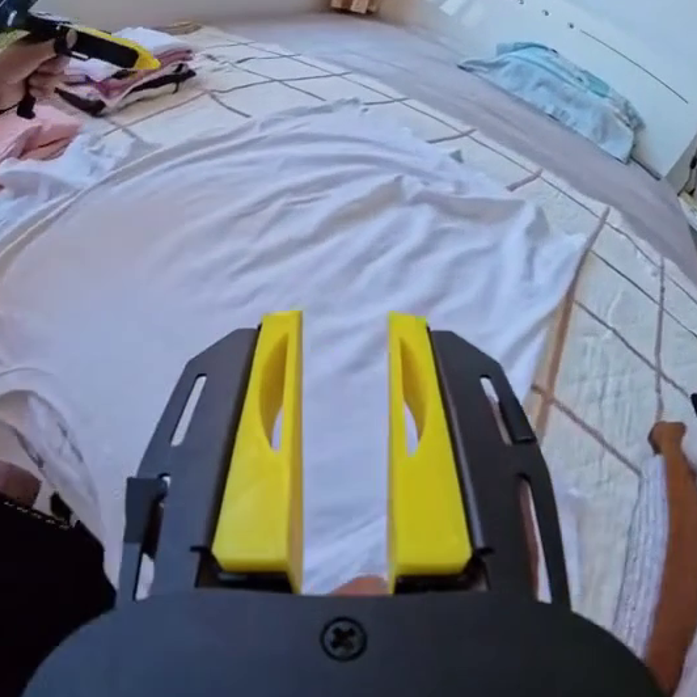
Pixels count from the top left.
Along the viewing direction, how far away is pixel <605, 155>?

108.8 cm

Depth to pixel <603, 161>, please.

100.5 cm

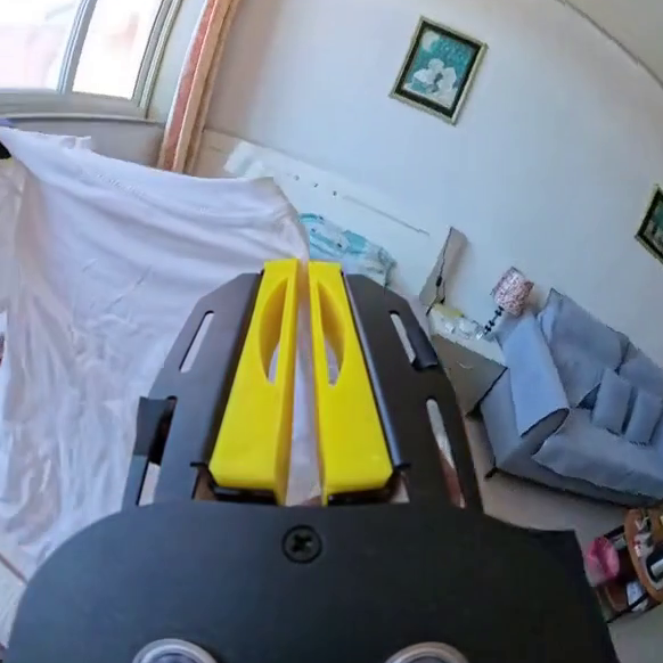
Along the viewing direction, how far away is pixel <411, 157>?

181.6 cm

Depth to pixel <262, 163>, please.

194.0 cm

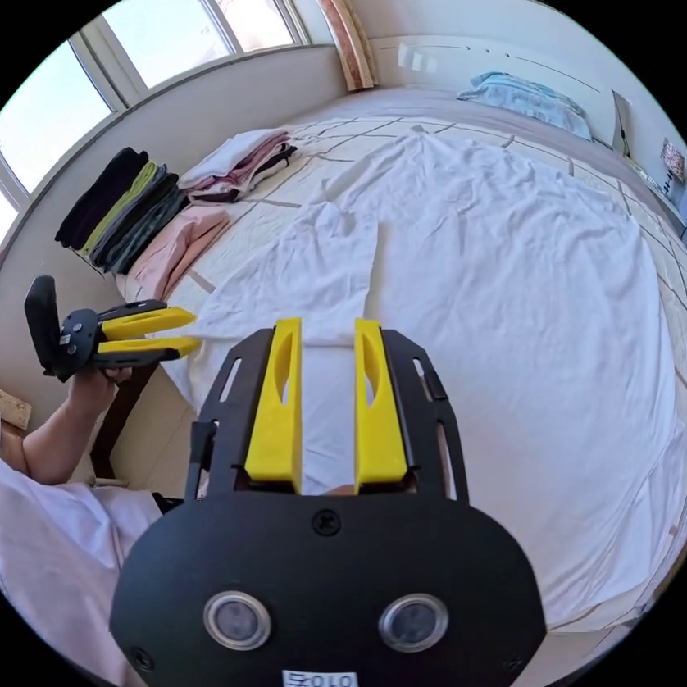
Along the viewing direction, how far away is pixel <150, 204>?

47.3 cm

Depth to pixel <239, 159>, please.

38.0 cm

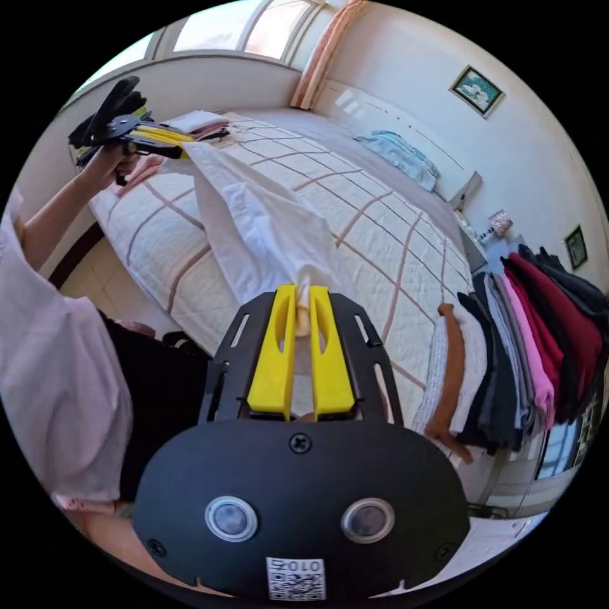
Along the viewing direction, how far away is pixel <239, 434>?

4.6 cm

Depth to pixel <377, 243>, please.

45.5 cm

